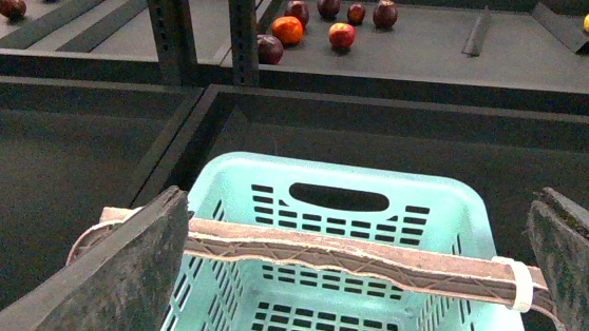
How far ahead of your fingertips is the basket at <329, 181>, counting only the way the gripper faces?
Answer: 11.4 inches
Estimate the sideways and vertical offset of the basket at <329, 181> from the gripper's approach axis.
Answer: right: 0.2 inches; down: 9.1 inches
